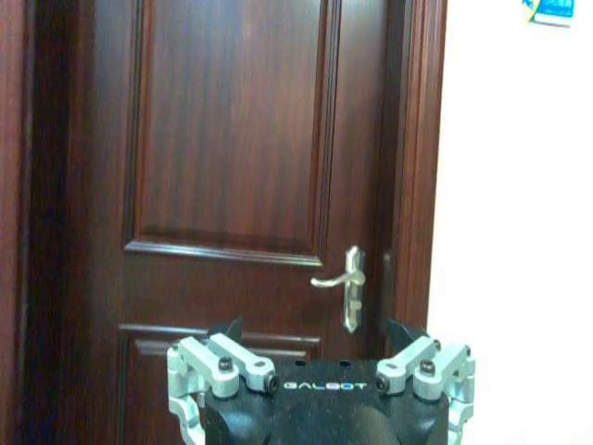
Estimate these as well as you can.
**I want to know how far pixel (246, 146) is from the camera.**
67.8cm

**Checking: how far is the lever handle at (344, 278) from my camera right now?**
64.9cm

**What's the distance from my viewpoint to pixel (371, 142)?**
69.9cm

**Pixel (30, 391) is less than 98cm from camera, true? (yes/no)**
Yes

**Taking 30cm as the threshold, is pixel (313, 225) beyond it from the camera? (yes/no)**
Yes

